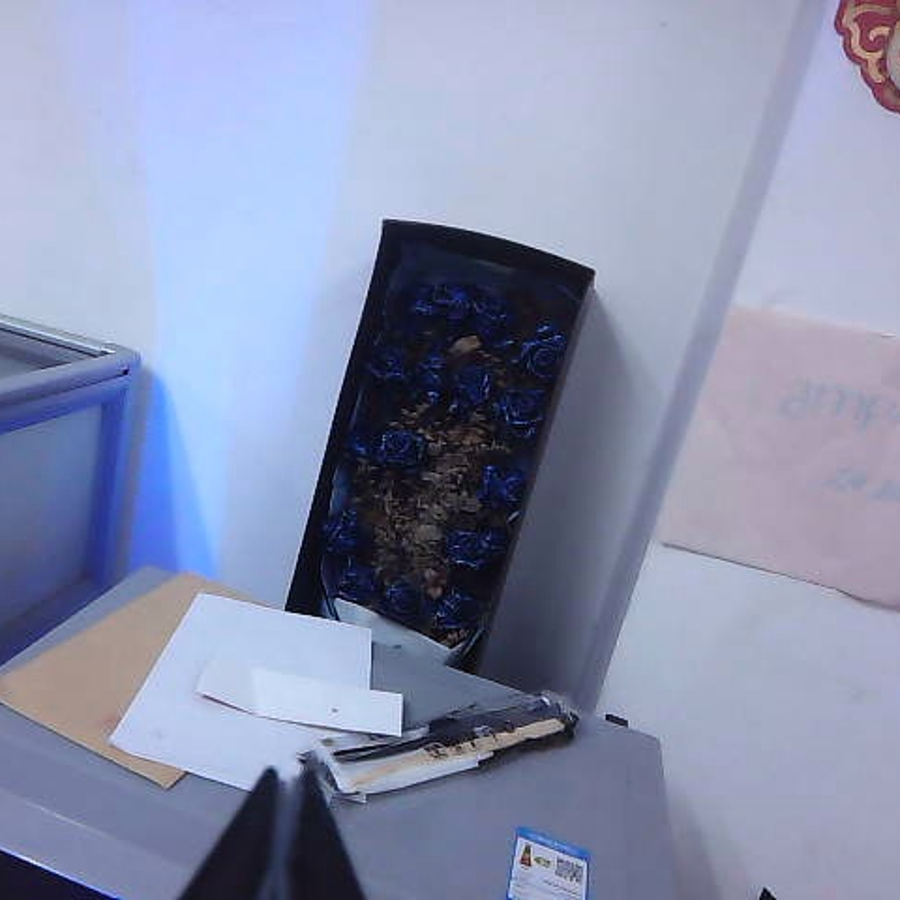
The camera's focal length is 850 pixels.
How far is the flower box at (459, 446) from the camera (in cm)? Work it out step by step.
True size ≈ 20.6 cm
Endpoints: (336, 411), (534, 468)
Size in pixels = sqrt((534 - 336)^2 + (468 - 411)^2) = 206 px
Distance from the camera = focal length * true size / size in pixels = 850 * 20.6 / 206 = 85.0 cm
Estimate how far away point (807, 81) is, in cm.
65.4
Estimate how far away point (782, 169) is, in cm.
66.7
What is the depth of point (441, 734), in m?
0.582
